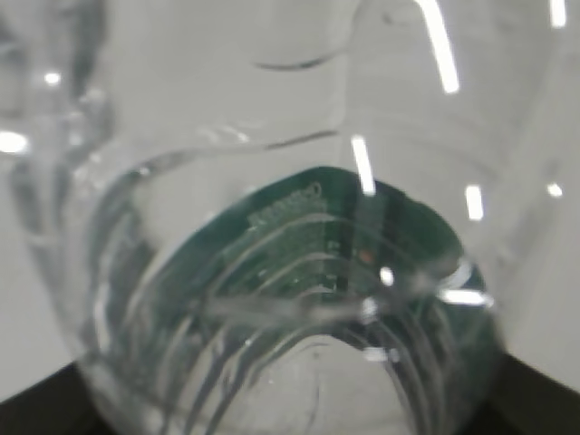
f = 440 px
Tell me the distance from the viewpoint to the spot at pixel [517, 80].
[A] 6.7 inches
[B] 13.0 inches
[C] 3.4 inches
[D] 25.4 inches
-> [B]
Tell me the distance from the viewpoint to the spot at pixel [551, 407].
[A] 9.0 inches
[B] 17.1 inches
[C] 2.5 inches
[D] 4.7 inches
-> [C]
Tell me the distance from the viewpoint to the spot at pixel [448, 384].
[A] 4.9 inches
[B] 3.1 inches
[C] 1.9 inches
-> [B]
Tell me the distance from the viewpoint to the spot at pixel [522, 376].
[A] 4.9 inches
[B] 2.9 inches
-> [B]
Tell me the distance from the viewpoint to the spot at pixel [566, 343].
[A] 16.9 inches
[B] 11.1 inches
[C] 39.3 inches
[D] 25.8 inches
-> [B]
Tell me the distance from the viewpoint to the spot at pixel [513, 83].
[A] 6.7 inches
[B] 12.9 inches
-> [B]
